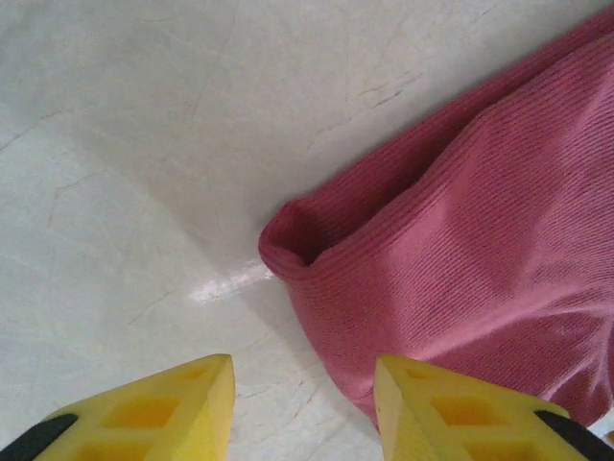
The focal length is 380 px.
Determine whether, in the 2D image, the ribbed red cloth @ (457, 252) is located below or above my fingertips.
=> In the 2D image, the ribbed red cloth @ (457, 252) is above the fingertips.
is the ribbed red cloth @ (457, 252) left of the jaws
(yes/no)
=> no
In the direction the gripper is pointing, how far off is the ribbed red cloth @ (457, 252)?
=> Around 4.0 centimeters forward.
